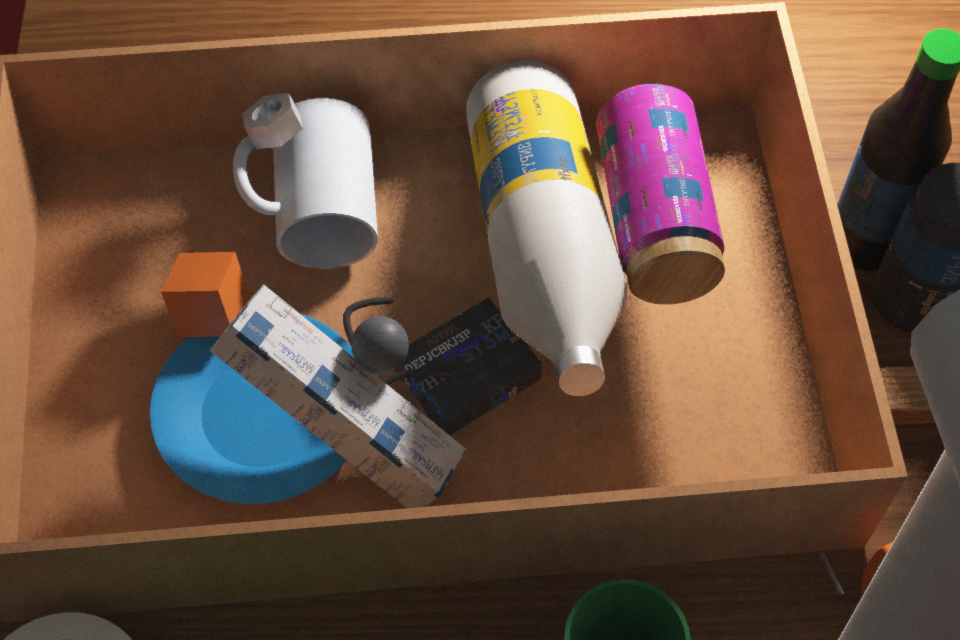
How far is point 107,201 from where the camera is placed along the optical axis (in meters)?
1.21

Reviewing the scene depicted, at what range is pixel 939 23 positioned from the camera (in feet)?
4.30

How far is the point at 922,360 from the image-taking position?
497 mm

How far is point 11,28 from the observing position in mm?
2374

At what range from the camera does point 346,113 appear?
116.4 centimetres

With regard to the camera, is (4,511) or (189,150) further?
(189,150)

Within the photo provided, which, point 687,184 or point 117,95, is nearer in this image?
point 687,184

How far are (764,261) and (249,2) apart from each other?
500 millimetres

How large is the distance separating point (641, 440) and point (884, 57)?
43.0 centimetres

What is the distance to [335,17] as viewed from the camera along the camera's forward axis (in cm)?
130.8

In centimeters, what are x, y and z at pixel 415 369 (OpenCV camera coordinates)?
(-4.7, 3.6, 109.1)

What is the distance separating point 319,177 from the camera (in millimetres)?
1125

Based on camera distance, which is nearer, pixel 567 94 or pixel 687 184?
pixel 687 184

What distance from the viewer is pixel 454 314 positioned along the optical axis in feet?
3.79

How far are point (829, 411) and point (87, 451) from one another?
54.0 centimetres

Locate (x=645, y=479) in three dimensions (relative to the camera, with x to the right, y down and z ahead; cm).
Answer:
(11.9, 11.5, 108.7)

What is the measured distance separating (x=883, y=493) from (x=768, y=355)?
184 mm
